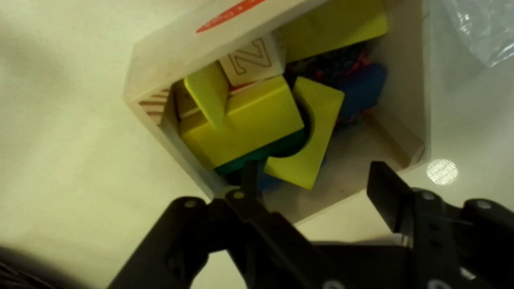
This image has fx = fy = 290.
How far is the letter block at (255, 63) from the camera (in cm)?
14.7
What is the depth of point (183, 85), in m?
0.153
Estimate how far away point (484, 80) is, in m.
0.244
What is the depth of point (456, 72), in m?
0.230
